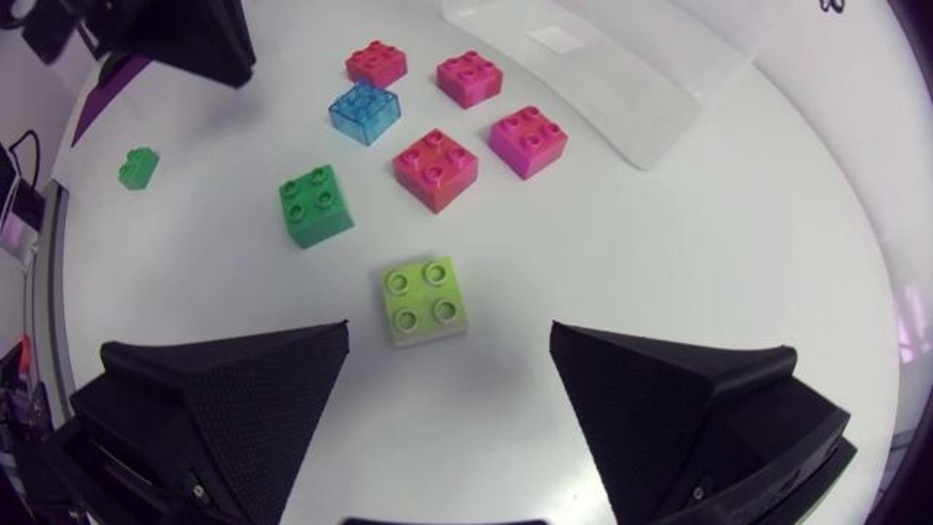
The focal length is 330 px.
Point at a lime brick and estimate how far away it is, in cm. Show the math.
Pixel: (424, 301)
Edges: (413, 263), (431, 338)
Apparent size = √((431 - 413)² + (338 - 263)²) = 77 px
Actual size ≈ 3.3 cm
Depth = focal length × actual size / apparent size = 330 × 3.3 / 77 = 14.1 cm
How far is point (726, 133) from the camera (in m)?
0.210
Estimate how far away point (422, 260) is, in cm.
16.2
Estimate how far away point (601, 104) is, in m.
0.210
